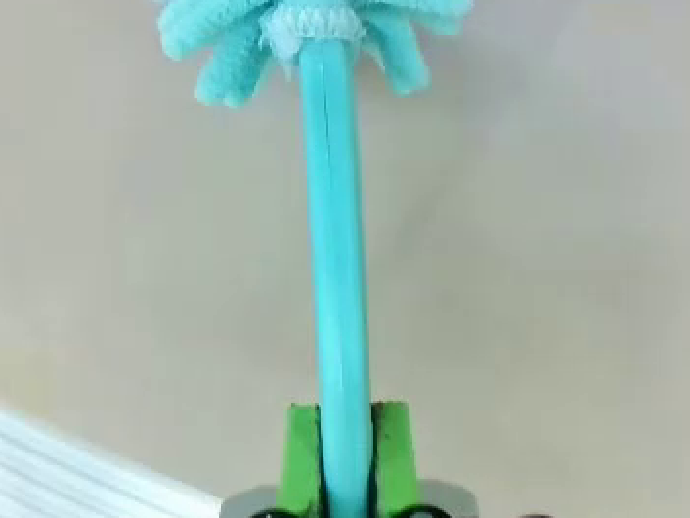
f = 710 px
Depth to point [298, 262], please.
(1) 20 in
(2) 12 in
(2) 12 in
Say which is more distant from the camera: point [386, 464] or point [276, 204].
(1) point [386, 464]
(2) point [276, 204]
(2) point [276, 204]
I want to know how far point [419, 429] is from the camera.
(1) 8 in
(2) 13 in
(2) 13 in
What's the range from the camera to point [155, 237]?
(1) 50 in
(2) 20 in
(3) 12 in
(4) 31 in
(3) 12 in
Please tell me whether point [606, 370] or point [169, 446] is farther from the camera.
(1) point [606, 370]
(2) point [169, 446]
(2) point [169, 446]
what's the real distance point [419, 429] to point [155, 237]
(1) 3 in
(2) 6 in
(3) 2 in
(2) 6 in
